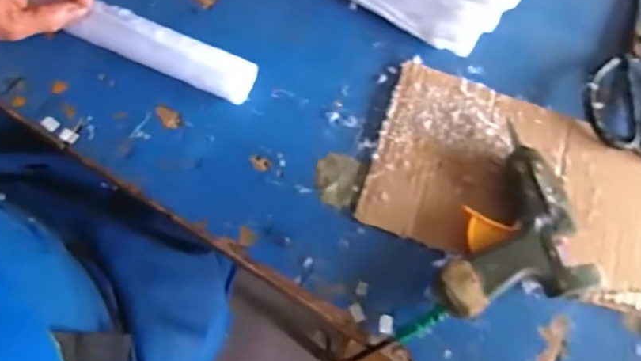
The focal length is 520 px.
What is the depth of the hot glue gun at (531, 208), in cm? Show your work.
Edges: (512, 131), (460, 318)
Physical size ≈ 14.6 cm
Size in pixels = sqrt((512 - 460)^2 + (318 - 131)^2) = 194 px
Distance = focal length * physical size / size in pixels = 520 * 14.6 / 194 = 39.1 cm
